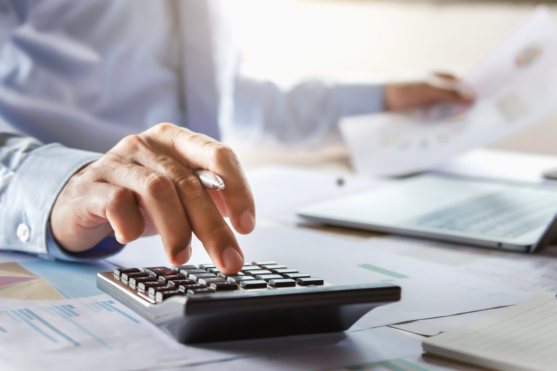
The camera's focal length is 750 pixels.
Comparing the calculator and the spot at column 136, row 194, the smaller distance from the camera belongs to the calculator.
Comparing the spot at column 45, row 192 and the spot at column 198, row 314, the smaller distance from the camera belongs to the spot at column 198, row 314.
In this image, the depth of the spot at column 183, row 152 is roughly 57.8 centimetres.
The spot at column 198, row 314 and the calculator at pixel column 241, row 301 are 2.7 centimetres apart.
